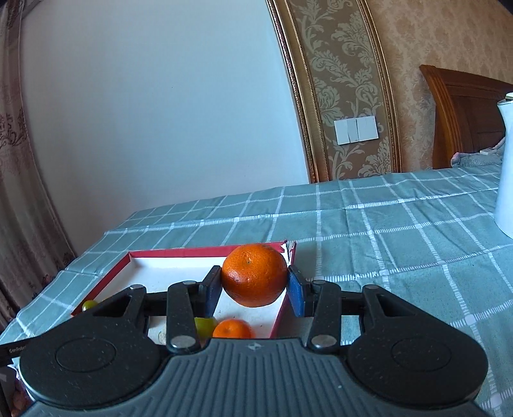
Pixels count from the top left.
Q1. From this photo, how wide is the orange @ [253, 272]?
A1. 3.5 cm

Q2. Quick one: depth of the orange @ [253, 272]?
A2. 12.0 cm

Q3. Find the depth of the red shallow box.
A3. 41.1 cm

